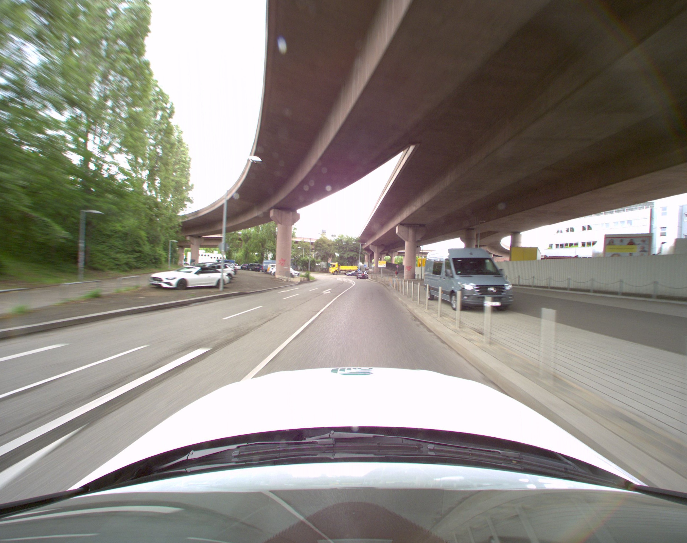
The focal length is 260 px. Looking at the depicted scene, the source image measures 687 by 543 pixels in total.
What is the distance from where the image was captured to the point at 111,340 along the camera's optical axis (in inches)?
213

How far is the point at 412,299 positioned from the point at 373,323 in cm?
544

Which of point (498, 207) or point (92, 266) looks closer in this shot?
point (92, 266)

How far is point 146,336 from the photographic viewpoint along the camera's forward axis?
5772mm

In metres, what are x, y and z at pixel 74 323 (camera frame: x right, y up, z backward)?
(-7.42, -1.43, -6.98)

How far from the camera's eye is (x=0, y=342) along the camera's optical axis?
5206mm

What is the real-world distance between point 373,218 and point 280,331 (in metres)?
51.9

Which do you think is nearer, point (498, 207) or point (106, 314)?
point (106, 314)

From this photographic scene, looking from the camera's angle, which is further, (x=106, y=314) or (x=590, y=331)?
(x=106, y=314)

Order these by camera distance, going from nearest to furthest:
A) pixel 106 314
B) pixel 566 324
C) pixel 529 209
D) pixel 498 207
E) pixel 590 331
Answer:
pixel 590 331
pixel 566 324
pixel 106 314
pixel 529 209
pixel 498 207

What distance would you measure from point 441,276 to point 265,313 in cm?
765

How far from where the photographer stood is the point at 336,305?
11147 mm

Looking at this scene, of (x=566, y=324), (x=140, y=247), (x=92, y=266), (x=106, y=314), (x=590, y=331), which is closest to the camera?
(x=590, y=331)

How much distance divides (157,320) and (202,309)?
88.6 inches

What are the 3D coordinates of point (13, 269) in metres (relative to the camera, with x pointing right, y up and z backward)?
(-16.47, 0.02, -12.66)

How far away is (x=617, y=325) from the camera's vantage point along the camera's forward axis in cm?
694

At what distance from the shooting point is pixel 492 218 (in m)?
40.8

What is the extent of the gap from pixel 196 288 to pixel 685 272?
29332mm

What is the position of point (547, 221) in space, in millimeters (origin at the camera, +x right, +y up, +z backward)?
(30486, 7270, -39258)

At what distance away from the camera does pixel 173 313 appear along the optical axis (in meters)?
8.78

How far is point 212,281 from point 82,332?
36.4ft

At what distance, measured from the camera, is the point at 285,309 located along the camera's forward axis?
10.1m

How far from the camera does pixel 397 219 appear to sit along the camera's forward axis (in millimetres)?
47723
